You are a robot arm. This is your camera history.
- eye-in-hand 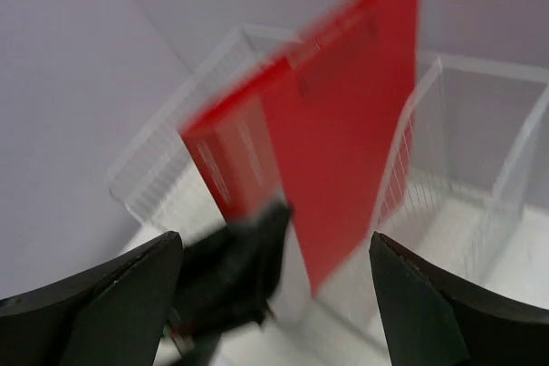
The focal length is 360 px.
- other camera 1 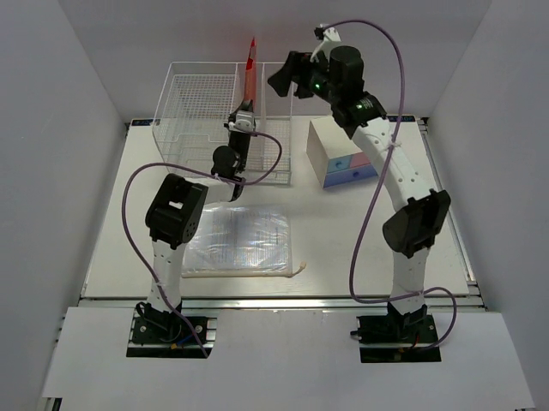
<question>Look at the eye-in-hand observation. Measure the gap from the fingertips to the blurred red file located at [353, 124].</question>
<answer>8.0 inches</answer>
